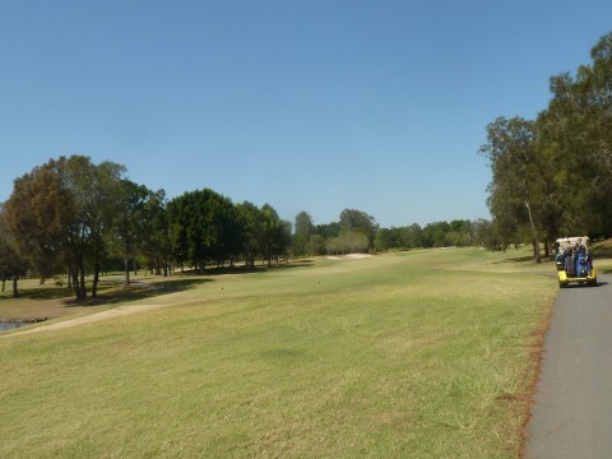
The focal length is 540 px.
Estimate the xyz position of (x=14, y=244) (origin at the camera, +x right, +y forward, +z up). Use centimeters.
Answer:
(-2827, 5304, -143)

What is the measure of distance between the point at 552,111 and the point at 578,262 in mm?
15744

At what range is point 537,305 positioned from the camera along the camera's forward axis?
19131 mm

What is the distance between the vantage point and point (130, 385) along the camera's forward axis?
11493mm

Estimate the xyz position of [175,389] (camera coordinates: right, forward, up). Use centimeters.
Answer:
(-253, 1054, -310)

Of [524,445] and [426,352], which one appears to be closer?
[524,445]

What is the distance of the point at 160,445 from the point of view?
7185 millimetres

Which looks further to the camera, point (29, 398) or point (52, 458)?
point (29, 398)

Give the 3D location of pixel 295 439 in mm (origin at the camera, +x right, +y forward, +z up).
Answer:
(-135, 6776, -2624)

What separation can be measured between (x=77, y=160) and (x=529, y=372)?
51.6 meters

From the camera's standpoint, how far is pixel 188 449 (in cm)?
686

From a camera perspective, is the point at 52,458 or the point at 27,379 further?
the point at 27,379

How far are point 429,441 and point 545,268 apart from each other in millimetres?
44311

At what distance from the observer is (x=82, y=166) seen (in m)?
52.8

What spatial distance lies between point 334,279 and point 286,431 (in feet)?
124

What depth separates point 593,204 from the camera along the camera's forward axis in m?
38.6

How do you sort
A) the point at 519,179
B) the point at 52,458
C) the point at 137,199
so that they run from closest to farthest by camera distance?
the point at 52,458
the point at 519,179
the point at 137,199

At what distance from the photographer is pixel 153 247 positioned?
2984 inches

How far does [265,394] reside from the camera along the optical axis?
30.6 ft

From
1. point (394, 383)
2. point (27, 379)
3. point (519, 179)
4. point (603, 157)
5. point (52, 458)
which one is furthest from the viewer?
point (519, 179)

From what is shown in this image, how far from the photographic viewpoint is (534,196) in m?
52.6

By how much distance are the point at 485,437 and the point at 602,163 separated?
31.3m

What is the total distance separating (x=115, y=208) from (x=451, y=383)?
50746mm
